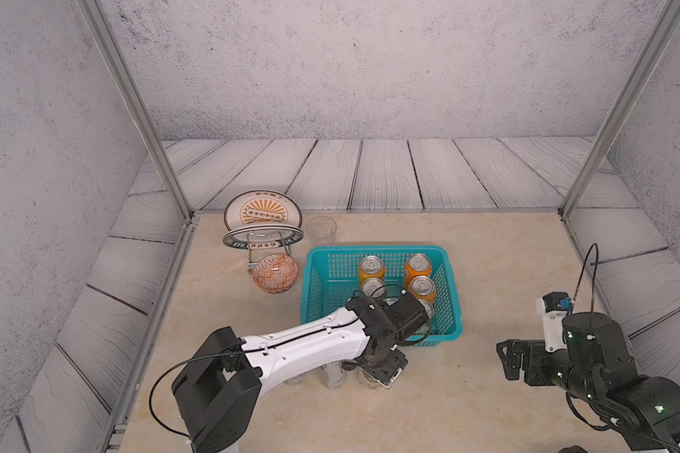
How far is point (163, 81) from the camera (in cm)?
95.9
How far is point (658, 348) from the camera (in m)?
0.910
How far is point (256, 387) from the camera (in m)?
0.441
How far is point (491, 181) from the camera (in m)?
1.186
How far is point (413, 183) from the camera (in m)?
1.185
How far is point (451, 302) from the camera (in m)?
0.912
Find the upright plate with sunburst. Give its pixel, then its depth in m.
(254, 207), 1.031 m
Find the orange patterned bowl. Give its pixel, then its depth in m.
(275, 274), 1.075 m
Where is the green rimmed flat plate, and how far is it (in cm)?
(256, 236), 100.9 cm
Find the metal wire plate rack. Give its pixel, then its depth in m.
(248, 240), 1.021 m
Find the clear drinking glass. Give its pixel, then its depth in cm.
(322, 229), 113.5 cm
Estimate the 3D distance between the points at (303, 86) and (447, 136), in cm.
39.7
